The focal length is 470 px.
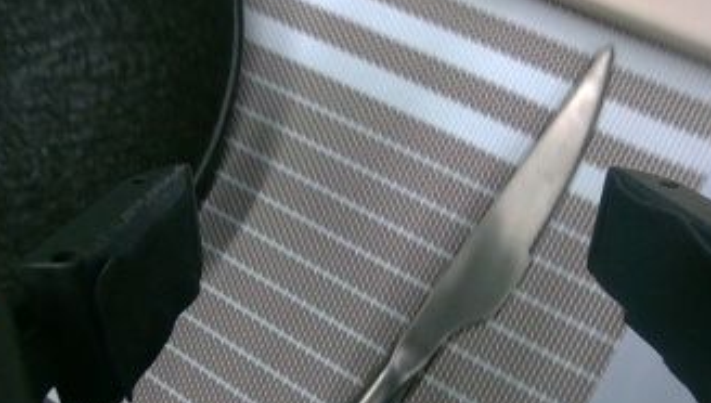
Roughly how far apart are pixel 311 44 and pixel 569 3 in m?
0.092

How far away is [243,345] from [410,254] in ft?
0.221

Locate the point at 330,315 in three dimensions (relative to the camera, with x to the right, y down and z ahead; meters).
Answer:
(-0.009, 0.040, 0.163)

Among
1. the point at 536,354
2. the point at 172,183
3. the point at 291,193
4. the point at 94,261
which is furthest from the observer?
the point at 291,193

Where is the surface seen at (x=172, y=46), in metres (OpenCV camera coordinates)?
(-0.068, -0.058, 0.176)

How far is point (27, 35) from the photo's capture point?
190 mm

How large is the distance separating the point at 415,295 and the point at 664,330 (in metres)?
0.088

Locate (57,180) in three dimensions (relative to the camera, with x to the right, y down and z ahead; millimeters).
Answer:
(-112, -8, 178)

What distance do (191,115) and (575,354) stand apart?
0.501 ft

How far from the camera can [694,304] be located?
0.236ft

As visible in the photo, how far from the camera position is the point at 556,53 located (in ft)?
0.532

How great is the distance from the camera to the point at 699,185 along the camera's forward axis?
0.148m

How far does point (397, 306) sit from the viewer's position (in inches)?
6.28

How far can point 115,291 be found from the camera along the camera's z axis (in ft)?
0.223

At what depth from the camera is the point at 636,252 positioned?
0.278 ft

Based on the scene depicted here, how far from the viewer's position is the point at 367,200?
0.166m

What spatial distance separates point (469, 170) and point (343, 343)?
0.074 meters

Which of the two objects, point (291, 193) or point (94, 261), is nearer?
point (94, 261)

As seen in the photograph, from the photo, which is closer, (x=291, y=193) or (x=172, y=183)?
(x=172, y=183)

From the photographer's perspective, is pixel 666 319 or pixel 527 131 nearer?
pixel 666 319

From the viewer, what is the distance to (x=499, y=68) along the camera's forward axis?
165 millimetres

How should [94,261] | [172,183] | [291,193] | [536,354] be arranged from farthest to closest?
1. [291,193]
2. [536,354]
3. [172,183]
4. [94,261]

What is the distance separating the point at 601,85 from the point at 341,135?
0.090 meters
